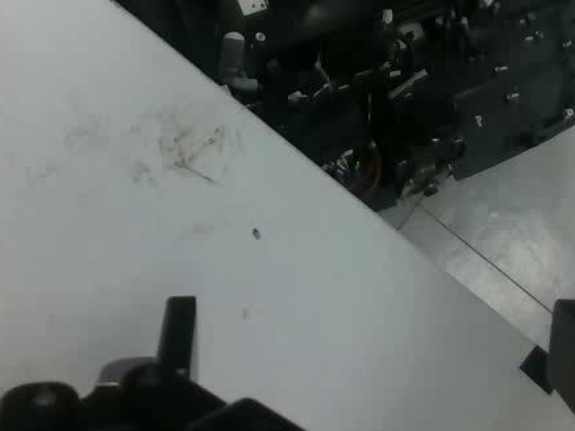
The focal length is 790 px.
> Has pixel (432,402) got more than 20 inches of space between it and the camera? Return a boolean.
False
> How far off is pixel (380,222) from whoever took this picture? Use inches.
14.6 inches.
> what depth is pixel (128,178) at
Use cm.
35.2 centimetres.
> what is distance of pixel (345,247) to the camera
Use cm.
36.6 centimetres.
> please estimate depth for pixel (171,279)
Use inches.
13.8 inches.
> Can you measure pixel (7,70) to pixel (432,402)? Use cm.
24.1 centimetres.
